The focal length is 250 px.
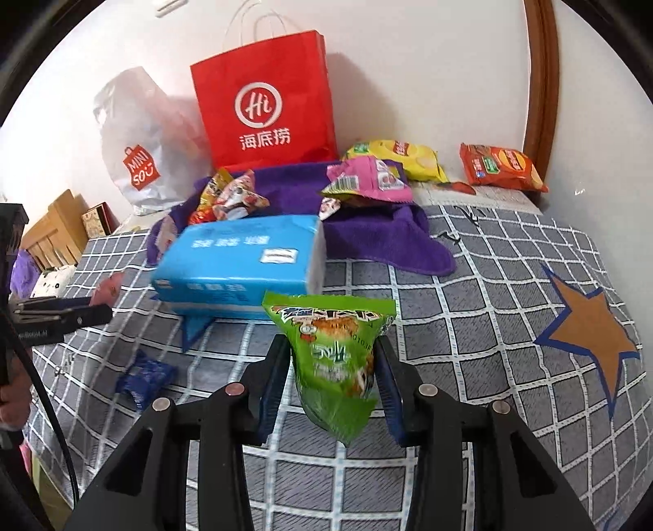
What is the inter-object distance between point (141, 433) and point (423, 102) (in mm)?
583

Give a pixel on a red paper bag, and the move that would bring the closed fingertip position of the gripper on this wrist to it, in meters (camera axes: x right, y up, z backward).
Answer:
[265, 102], offset (-0.107, 0.322, -0.201)

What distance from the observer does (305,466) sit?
0.121 m

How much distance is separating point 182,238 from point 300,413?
0.197m

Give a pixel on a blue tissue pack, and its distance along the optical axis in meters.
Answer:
(241,266), 0.185 meters

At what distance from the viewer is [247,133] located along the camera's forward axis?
372 mm

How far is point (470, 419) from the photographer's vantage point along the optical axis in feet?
0.204

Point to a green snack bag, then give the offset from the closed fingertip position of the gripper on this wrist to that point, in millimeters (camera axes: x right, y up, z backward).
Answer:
(335, 355), offset (1, 6, 34)

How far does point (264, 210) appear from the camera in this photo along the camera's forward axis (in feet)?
1.135

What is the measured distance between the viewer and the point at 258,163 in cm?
41.0

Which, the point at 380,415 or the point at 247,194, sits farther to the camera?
the point at 247,194

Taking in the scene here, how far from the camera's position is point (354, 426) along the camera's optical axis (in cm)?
9.4

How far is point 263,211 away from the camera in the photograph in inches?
13.54

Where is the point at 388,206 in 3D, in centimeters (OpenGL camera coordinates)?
(6.6, 8.2, -27.5)

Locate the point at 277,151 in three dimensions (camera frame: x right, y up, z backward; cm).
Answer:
(-9.3, 21.9, -39.1)

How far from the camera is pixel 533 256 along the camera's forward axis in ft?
0.774

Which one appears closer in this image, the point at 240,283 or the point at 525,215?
the point at 240,283

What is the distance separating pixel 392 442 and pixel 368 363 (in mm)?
78

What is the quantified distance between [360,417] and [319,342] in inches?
1.47

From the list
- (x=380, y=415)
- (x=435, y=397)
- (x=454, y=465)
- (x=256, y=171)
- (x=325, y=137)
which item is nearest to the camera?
(x=454, y=465)
